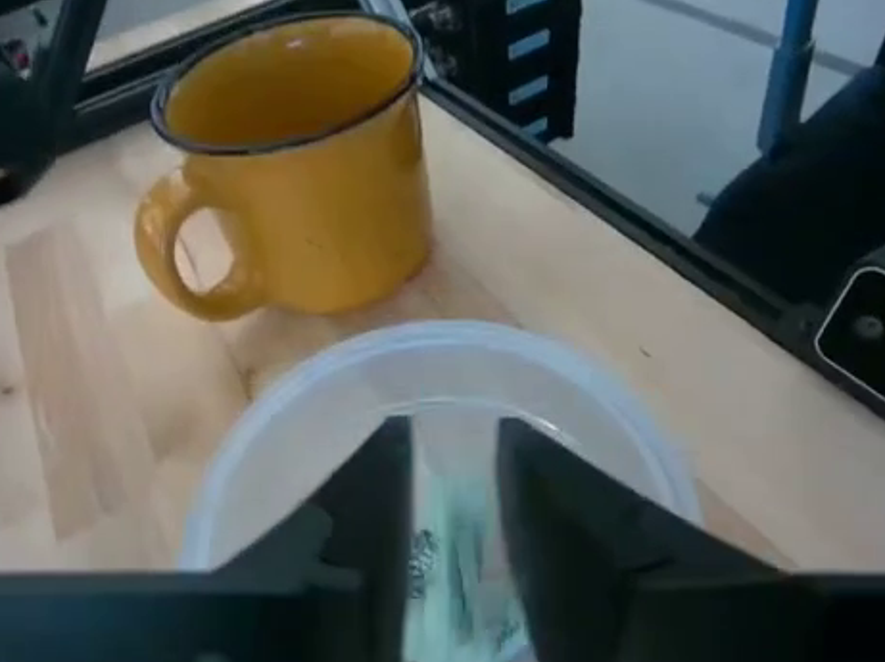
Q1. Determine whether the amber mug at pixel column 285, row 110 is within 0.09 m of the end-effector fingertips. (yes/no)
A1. no

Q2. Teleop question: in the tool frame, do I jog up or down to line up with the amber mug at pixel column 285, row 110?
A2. up

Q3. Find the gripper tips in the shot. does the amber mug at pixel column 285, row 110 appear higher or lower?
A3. higher

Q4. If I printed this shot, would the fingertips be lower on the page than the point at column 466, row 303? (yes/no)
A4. yes

